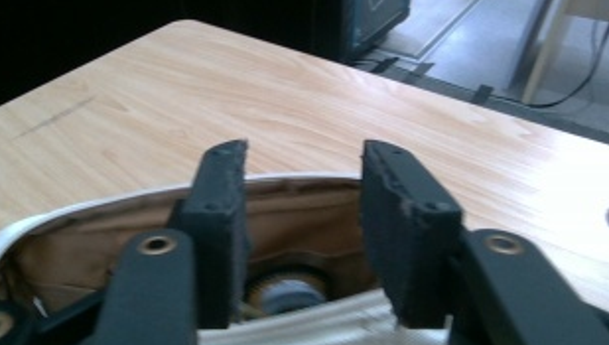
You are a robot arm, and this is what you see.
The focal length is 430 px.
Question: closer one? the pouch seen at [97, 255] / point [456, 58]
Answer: the pouch seen at [97, 255]

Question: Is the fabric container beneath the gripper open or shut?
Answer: The fabric container is open, with its interior visible.

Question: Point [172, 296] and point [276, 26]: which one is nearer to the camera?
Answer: point [172, 296]

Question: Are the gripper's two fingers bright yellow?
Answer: No, they are black or dark grey.

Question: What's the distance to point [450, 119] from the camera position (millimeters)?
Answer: 400 mm

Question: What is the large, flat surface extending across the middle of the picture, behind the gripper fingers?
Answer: It is a table top with a light wood-grain finish.

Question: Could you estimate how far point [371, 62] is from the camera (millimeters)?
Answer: 1711 mm

